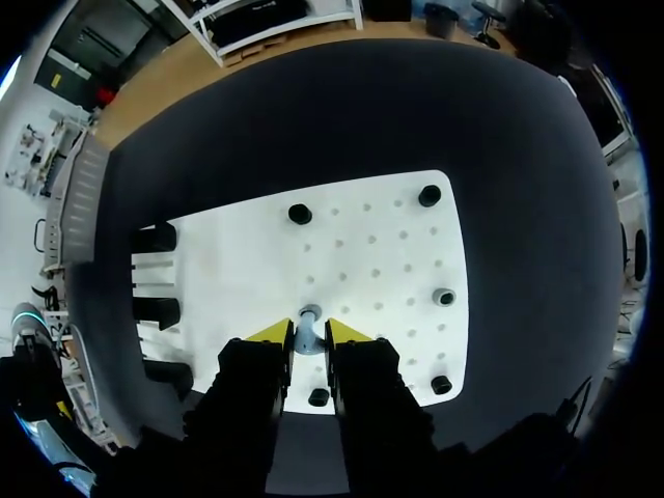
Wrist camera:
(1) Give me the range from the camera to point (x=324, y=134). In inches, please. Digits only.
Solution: 6
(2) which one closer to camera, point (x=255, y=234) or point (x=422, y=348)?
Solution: point (x=422, y=348)
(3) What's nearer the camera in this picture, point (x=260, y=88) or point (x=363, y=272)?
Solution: point (x=363, y=272)
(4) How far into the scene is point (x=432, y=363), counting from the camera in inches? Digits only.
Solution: 4
